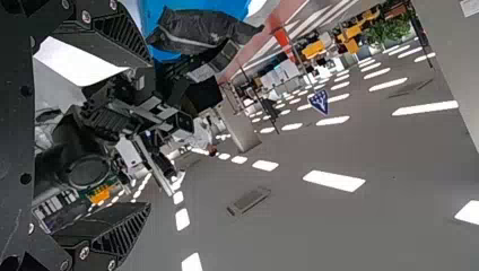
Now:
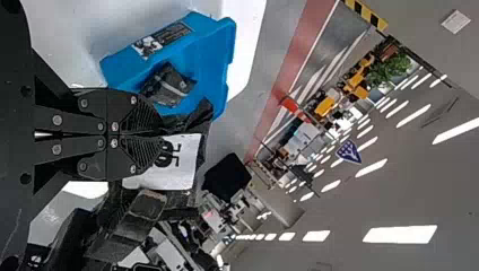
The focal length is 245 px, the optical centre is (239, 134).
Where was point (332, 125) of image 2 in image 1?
[312, 71]
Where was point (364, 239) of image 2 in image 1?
[304, 178]
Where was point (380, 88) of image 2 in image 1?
[370, 47]
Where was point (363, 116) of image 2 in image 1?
[343, 70]
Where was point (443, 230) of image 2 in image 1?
[367, 185]
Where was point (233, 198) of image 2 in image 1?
[200, 114]
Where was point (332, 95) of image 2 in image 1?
[324, 40]
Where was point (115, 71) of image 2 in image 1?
out of view
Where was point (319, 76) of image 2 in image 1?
[320, 15]
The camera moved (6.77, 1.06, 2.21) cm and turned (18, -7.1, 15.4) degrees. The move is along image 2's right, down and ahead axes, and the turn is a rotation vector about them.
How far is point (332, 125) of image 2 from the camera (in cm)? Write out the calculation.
Match in image 1: (312, 71)
Lens distortion: small
Corrected for the turn = (312, 71) rotated by (-18, 7.1, -15.4) degrees = (333, 126)
Shift in x = 333 - 332 = 1 px, too small to triangulate
Depth by eye ≈ 971.7 cm
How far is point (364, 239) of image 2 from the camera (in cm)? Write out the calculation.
Match in image 1: (304, 178)
Lens distortion: small
Corrected for the turn = (304, 178) rotated by (-18, 7.1, -15.4) degrees = (369, 241)
Shift in x = 369 - 364 = 5 px, too small to triangulate
Depth by eye ≈ 366.4 cm
